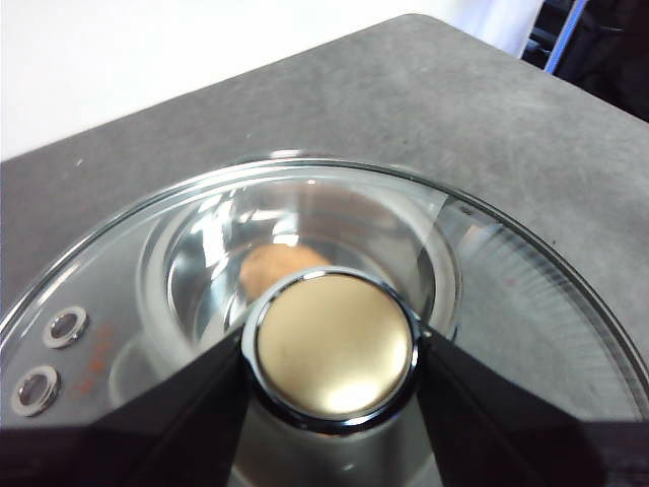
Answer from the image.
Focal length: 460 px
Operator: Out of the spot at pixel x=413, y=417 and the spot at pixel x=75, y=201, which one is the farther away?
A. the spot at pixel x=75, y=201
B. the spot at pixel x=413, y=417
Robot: A
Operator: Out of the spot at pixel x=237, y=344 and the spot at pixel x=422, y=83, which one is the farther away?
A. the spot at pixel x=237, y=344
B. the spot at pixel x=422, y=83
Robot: B
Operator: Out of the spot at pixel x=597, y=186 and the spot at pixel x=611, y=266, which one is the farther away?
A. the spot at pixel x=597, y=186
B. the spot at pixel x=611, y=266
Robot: A
